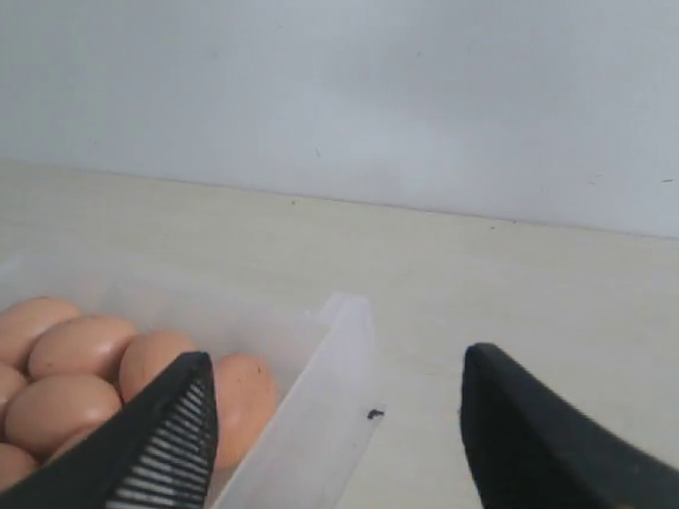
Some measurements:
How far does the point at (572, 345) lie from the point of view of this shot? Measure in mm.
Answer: 329 mm.
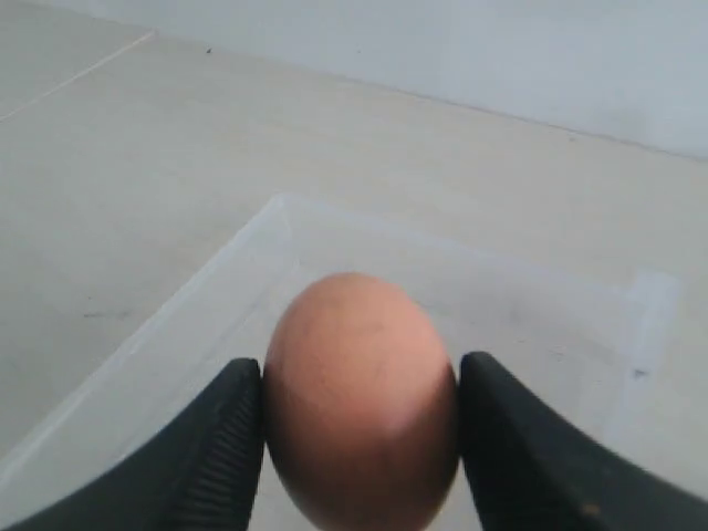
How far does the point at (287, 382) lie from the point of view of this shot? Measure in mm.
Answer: 106 mm.
